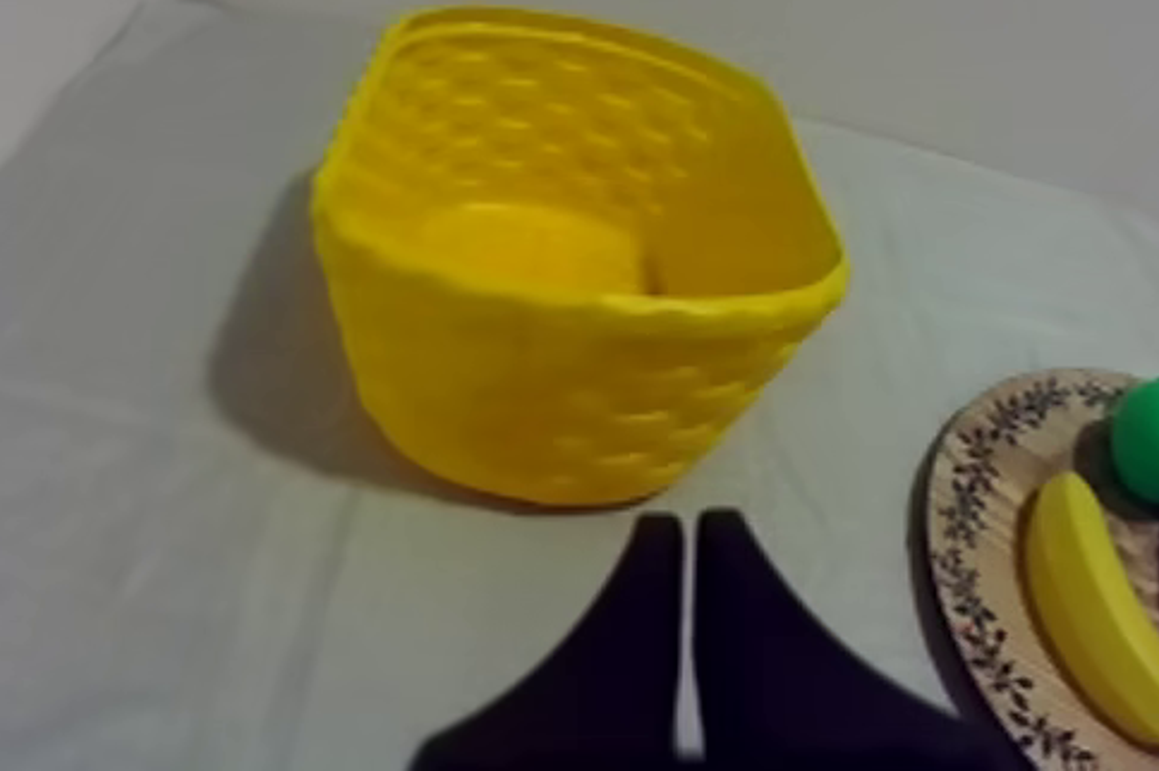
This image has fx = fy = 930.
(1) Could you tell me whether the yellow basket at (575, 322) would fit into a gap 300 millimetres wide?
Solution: Yes.
